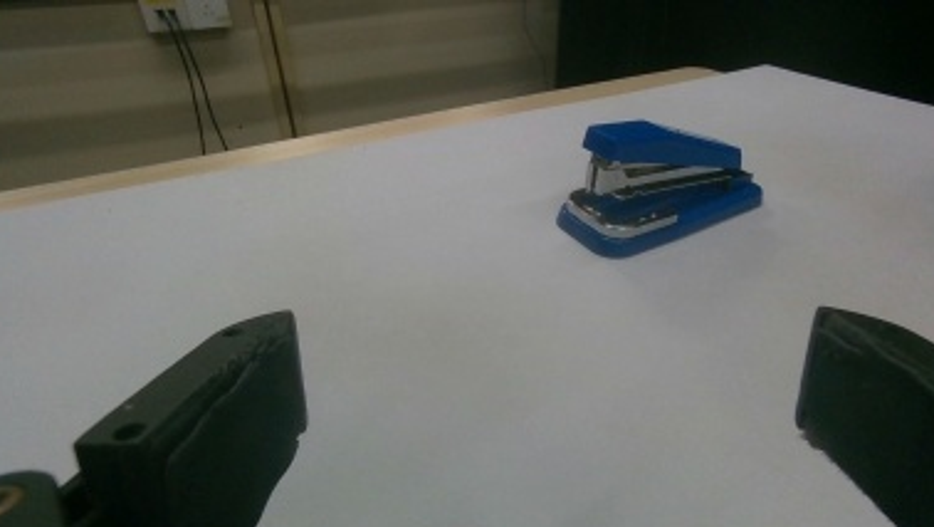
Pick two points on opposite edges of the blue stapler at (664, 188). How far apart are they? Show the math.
Physical size ≈ 6.8 cm
Endpoints: (648, 249), (680, 132)
Size in pixels = √((680 − 648)² + (249 − 132)²) = 121 px
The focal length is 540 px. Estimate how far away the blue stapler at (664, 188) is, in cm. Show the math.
Depth = focal length × physical size ÷ size in pixels = 540 × 6.8 ÷ 121 = 30.3 cm
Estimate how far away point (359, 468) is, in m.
0.186
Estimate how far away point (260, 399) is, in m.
0.075
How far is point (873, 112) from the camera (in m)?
0.491
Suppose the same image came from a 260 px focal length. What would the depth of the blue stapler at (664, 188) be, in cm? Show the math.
Depth = focal length × physical size ÷ size in pixels = 260 × 6.8 ÷ 121 = 14.6 cm
